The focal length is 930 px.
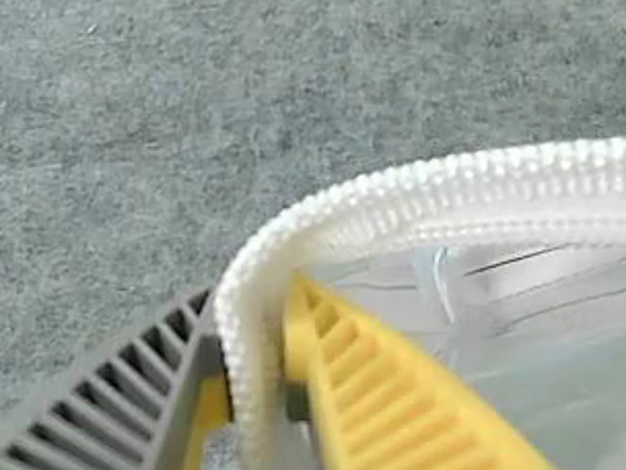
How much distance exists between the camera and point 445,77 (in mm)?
280

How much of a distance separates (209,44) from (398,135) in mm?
67

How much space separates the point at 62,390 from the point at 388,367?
0.036 m

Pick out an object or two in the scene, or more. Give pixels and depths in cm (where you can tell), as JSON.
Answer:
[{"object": "clear pouch", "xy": [624, 353]}, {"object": "white zipper", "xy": [583, 176], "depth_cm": 11.5}]

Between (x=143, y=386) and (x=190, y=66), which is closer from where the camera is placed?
(x=143, y=386)

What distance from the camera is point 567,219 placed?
0.121m

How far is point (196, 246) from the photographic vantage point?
0.287 metres

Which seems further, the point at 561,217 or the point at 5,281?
the point at 5,281

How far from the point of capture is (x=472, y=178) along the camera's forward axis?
119 mm

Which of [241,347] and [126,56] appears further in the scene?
[126,56]

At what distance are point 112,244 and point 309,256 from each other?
0.573ft

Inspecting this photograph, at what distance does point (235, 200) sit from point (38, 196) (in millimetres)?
64

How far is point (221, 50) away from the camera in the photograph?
291mm

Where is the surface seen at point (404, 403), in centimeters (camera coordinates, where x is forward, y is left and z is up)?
(10.2, -1.0, -1.8)

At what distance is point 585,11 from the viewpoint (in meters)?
0.275

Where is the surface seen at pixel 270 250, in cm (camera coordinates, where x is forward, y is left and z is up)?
(12.5, 0.6, -0.2)

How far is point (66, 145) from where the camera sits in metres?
0.296

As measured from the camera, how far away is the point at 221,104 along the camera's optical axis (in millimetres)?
289
